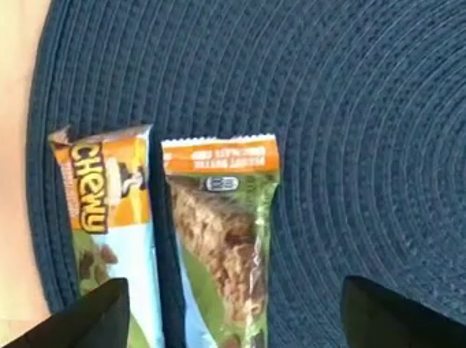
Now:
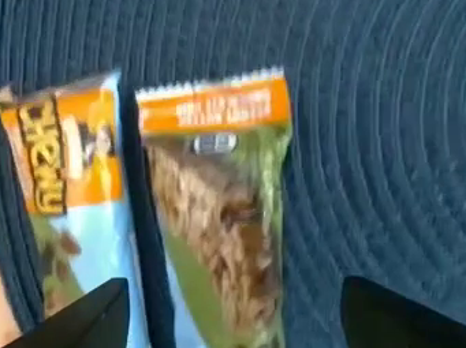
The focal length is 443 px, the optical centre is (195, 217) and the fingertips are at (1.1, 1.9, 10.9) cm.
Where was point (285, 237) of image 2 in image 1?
[271, 255]
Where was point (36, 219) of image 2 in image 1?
[79, 234]
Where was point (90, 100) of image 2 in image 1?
[128, 145]
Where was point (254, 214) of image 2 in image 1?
[250, 239]
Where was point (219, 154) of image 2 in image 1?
[225, 192]
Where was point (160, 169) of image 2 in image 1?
[180, 201]
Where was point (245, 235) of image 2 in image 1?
[242, 253]
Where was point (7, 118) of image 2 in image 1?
[61, 155]
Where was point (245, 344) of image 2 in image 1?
[239, 334]
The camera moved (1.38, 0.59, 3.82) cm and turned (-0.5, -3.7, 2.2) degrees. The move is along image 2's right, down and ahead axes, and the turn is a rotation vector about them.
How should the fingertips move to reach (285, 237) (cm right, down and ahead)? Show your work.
In image 1: (271, 255)
Lens distortion: small
Corrected for the turn = (271, 255) rotated by (0.5, 3.7, -2.2) degrees = (302, 248)
Shift in x = 302 − 285 = 17 px
Pixels from centre = 302 − 195 = 107 px
Depth = (focal length × move right − pixels from centre × move ahead) ÷ shift = (443 × 1.38 − 107 × 3.82) ÷ 17 = (611.34 − 408.74) ÷ 17 = 202.6 ÷ 17 = 11.9 cm
Right of the camera = (x − centre x) × depth ÷ focal length = (285 − 195) × 11.9 ÷ 443 = 2.4 cm
Down from the camera = (y − centre y) × depth ÷ focal length = (237 − 217) × 11.9 ÷ 443 = 0.5 cm
From the fingertips = (right, down, depth) − fingertips = (2.4, 0.5, 11.9) − (1.1, 1.9, 10.9) = (1.3, -1.4, 1.0) cm
Would closing now pinch that exact spot? maybe
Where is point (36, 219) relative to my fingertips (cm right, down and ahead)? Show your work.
In image 1: (79, 234)
Lens distortion: small
Corrected for the turn = (79, 234) rotated by (0.5, 3.7, -2.2) degrees = (110, 234)
Shift in x = 110 − 36 = 74 px
Pixels from centre = 110 − 195 = -85 px
Depth = (focal length × move right − pixels from centre × move ahead) ÷ shift = (443 × 1.38 − (-85) × 3.82) ÷ 74 = (611.34 − (-324.7)) ÷ 74 = 936.04 ÷ 74 = 12.6 cm
Right of the camera = (x − centre x) × depth ÷ focal length = (36 − 195) × 12.6 ÷ 443 = -4.5 cm
Down from the camera = (y − centre y) × depth ÷ focal length = (219 − 217) × 12.6 ÷ 443 = 0.1 cm
From the fingertips = (right, down, depth) − fingertips = (-4.5, 0.1, 12.6) − (1.1, 1.9, 10.9) = (-5.6, -1.8, 1.7) cm
Would closing now pinch that exact spot? no
